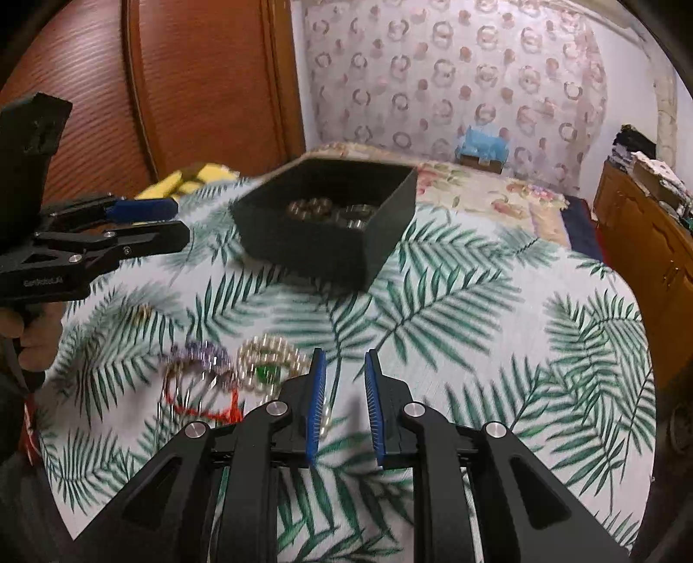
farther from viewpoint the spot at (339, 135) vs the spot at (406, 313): the spot at (339, 135)
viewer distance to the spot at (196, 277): 9.1 inches
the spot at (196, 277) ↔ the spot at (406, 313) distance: 7.7 inches
